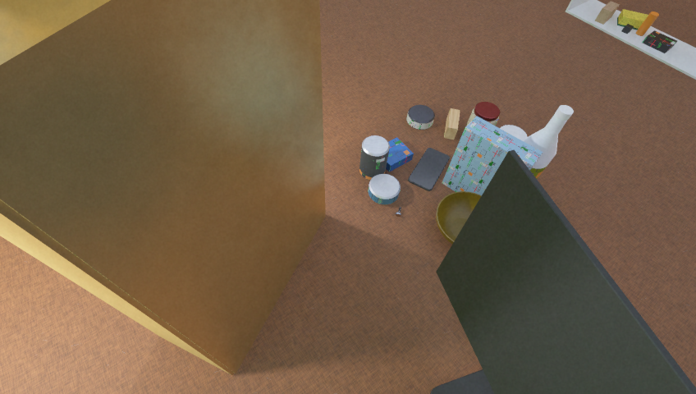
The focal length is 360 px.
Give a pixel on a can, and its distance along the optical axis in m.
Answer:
(420,116), 1.116 m

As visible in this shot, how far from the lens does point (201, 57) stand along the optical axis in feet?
1.039

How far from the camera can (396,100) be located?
47.58 inches

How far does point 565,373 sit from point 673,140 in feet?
3.739

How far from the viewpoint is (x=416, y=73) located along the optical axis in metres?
1.298

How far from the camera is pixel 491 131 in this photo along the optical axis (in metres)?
0.830

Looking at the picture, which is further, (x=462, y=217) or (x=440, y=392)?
(x=462, y=217)

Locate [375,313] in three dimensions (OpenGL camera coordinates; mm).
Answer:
(61, -261, -796)

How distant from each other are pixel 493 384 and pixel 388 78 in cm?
100.6

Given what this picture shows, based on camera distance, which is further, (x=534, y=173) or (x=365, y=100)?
(x=365, y=100)

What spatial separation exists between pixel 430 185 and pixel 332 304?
427mm

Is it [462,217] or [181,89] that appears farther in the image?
[462,217]

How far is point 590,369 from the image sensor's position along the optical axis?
382 millimetres

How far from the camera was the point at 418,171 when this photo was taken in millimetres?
1025

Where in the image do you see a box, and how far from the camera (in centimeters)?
[397,154], 102.9 centimeters

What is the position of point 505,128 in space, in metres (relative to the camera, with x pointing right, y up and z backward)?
(0.447, 0.194, -1.010)

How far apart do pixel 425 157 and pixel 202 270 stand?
763 mm

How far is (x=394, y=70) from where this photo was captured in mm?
1304

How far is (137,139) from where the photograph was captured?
0.284 meters
